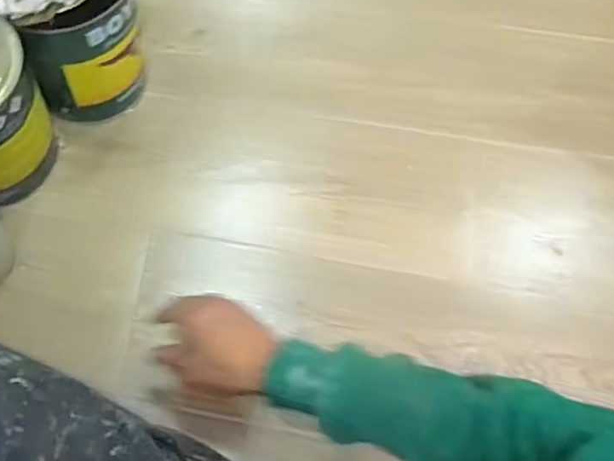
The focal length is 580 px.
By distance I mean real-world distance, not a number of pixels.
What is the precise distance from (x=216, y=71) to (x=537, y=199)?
0.475 metres

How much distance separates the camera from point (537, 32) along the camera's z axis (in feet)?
3.042

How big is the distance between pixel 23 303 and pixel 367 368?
1.493 feet

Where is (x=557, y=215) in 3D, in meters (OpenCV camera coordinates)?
(0.321, -0.026, 0.879)

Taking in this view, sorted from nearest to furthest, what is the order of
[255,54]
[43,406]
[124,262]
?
[43,406] → [124,262] → [255,54]

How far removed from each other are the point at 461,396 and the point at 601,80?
662 millimetres

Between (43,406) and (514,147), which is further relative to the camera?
(514,147)

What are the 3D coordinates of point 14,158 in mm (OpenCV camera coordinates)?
(-356, -85, 651)

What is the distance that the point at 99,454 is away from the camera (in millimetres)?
504

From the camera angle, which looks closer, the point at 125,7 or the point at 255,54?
the point at 125,7

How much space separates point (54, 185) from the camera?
2.355 ft

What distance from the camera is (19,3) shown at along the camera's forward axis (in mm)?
548

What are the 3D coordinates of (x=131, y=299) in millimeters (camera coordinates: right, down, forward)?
(-226, 89, 730)

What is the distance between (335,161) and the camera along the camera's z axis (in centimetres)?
91.5

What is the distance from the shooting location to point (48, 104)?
2.297ft

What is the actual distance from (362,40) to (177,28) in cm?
28.0

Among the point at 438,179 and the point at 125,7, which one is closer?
the point at 125,7

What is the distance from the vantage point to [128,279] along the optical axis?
0.733 m

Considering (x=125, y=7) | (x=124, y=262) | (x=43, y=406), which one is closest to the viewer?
(x=43, y=406)

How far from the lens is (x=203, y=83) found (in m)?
0.816

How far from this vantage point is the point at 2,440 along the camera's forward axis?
477 millimetres

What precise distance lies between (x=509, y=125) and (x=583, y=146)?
3.81 inches

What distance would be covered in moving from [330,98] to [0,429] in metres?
0.637
